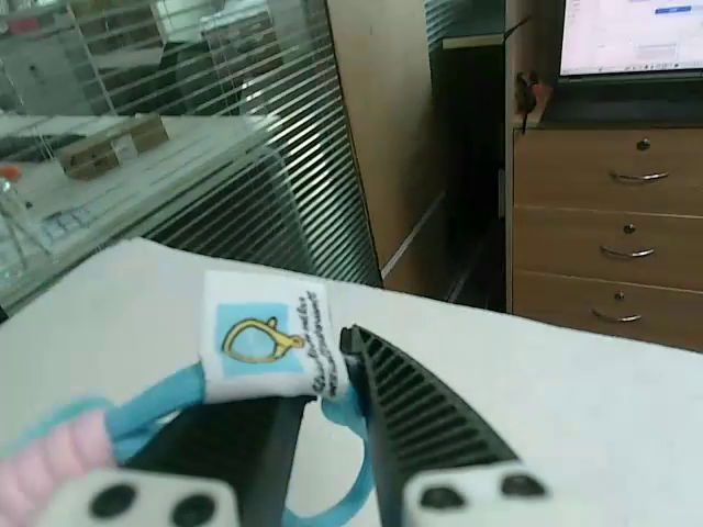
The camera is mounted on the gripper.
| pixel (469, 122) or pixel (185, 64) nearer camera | pixel (185, 64) |
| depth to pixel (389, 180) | 1.47 m |
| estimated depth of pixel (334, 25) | 1.14 m |
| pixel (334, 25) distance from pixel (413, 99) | 0.47 m |
